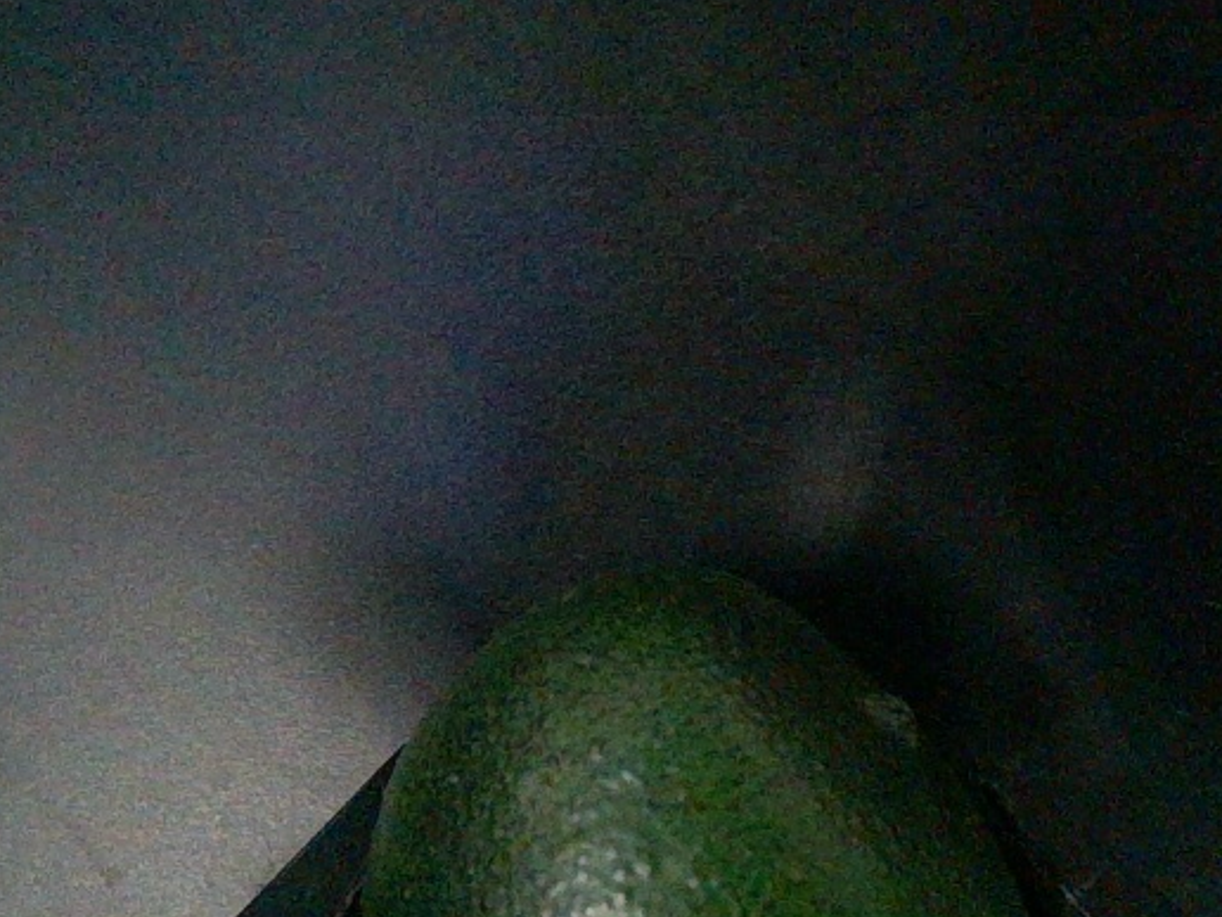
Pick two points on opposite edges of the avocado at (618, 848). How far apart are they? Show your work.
Physical span ≈ 4.8 cm
Edges: (370, 848), (998, 848)
Span in the image = 998 - 370 = 628 px
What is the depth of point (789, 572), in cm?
11.0
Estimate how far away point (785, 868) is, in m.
0.063
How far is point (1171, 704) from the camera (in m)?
0.115
